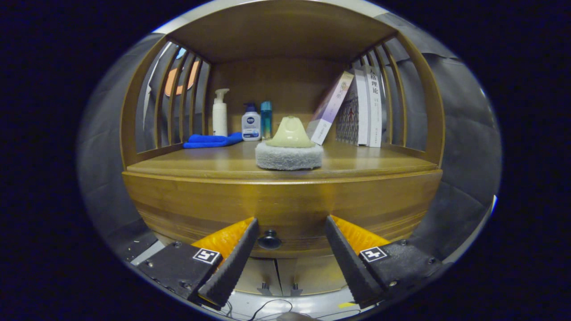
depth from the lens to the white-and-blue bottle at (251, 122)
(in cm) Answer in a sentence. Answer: The estimated depth of the white-and-blue bottle at (251, 122) from the camera is 38.5 centimetres.
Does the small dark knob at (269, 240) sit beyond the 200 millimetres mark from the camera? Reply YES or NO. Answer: NO
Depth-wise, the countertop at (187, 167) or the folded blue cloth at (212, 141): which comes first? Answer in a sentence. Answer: Comparing the countertop at (187, 167) and the folded blue cloth at (212, 141), the smaller distance from the camera belongs to the countertop.
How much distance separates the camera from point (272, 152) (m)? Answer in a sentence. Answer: Seen from the camera, point (272, 152) lies at a depth of 0.131 metres.
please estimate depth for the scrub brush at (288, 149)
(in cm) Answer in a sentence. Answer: From where the picture was taken, the scrub brush at (288, 149) is about 13.1 centimetres away.
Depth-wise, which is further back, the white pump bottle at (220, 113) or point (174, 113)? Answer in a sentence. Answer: Comparing point (174, 113) and the white pump bottle at (220, 113), the more distant object is the white pump bottle at (220, 113).
